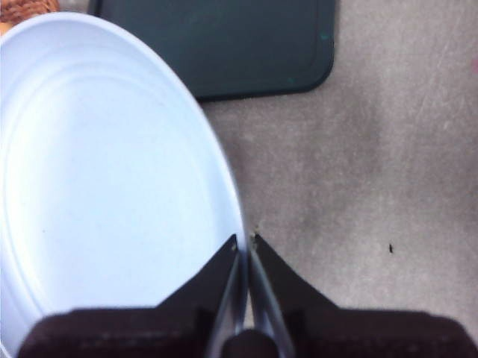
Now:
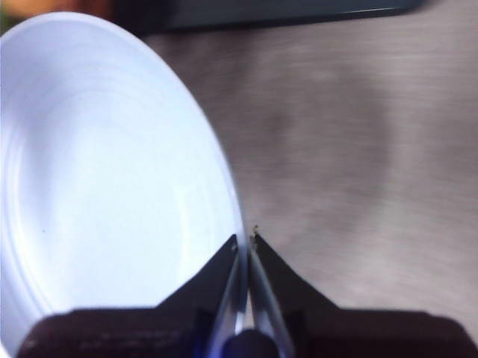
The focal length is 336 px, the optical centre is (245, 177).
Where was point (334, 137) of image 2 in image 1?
[257, 183]
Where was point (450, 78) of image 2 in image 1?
[334, 136]
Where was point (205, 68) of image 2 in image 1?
hidden
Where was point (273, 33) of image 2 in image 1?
[208, 106]
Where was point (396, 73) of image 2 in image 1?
[298, 133]
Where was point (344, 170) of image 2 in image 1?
[267, 208]
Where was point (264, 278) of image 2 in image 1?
on the gripper
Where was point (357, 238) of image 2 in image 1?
hidden
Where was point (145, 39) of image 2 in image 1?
hidden
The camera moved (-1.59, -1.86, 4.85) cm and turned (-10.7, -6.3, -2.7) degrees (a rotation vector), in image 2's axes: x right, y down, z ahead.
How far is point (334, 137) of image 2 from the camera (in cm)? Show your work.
In image 1: (257, 183)
Lens distortion: small
Corrected for the turn = (257, 183) rotated by (10.7, 6.3, 2.7) degrees = (296, 121)
Parallax in x = 296 - 334 = -38 px
Pixels from centre = 296 - 245 = 51 px
Depth = (focal length * move right - pixels from centre * move ahead) / parallax = (336 * (-1.59) - 51 * 4.85) / (-38) = (-534.24 - 247.35) / (-38) = -781.59 / (-38) = 20.6 cm
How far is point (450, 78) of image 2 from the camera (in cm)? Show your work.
In image 1: (334, 136)
Lens distortion: small
Corrected for the turn = (334, 136) rotated by (10.7, 6.3, 2.7) degrees = (383, 73)
Parallax in x = 383 - 450 = -67 px
Pixels from centre = 383 - 245 = 138 px
Depth = (focal length * move right - pixels from centre * move ahead) / parallax = (336 * (-1.59) - 138 * 4.85) / (-67) = (-534.24 - 669.3) / (-67) = -1203.54 / (-67) = 18.0 cm
